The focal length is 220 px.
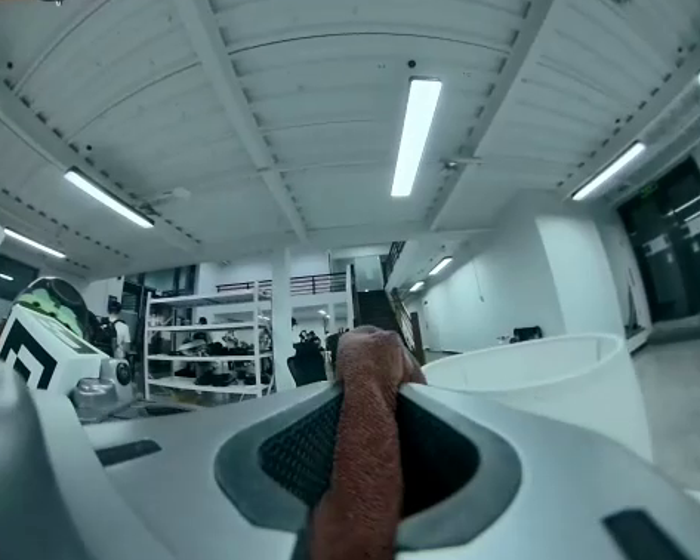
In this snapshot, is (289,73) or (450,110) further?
(450,110)

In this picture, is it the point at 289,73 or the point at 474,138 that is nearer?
the point at 289,73

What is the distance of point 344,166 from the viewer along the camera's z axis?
7.278 ft

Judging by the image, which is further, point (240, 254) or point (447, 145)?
point (240, 254)

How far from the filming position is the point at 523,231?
262.4cm

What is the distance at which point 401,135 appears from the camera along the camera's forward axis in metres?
1.393

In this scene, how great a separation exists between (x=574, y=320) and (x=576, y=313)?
0.105 meters

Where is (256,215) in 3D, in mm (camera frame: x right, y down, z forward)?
(-1303, -885, 2950)

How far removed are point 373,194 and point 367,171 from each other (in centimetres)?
44.8

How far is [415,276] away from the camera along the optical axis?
16.765 ft

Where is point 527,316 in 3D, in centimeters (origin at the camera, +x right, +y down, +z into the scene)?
(256.0, 54.3, 265.1)

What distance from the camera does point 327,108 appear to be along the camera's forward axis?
154.5 centimetres

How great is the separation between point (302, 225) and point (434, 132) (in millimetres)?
2127

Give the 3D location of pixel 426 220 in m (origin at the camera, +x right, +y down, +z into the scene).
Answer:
(1.209, -0.953, 3.328)

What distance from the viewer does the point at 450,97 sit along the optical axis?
4.582ft

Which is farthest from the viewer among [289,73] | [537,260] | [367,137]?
[537,260]

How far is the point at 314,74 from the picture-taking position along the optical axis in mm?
1254

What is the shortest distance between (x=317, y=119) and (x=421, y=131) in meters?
0.887

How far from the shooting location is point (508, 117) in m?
1.499

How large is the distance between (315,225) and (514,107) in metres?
2.901

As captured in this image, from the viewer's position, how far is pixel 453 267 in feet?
15.306

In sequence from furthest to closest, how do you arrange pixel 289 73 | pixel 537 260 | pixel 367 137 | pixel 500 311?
pixel 500 311 → pixel 537 260 → pixel 367 137 → pixel 289 73

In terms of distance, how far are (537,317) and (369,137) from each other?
10.191ft
